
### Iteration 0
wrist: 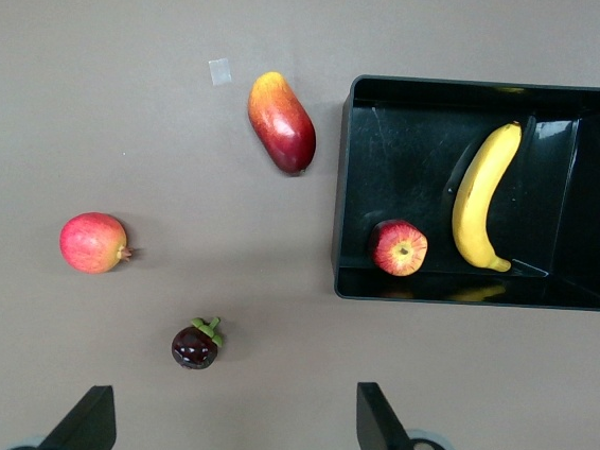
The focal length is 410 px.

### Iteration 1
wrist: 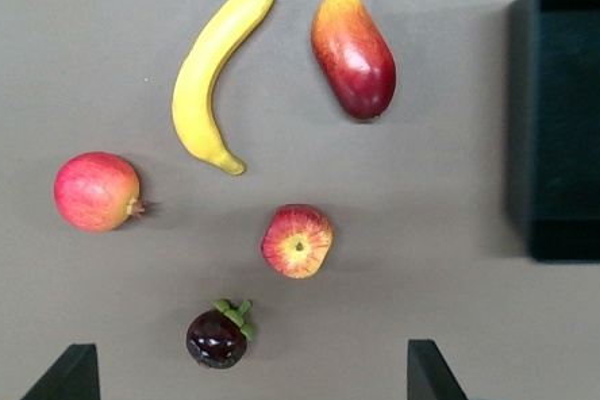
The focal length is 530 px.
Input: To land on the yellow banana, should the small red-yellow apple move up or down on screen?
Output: Up
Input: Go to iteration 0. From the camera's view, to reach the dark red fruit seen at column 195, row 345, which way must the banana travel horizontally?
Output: Left
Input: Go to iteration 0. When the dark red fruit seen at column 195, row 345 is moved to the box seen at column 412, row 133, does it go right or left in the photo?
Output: Right
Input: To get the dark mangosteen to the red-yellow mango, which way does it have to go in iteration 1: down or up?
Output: Up
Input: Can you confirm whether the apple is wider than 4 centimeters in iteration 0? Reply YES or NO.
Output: YES
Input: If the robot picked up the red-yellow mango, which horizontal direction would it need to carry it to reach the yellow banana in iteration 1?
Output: Left
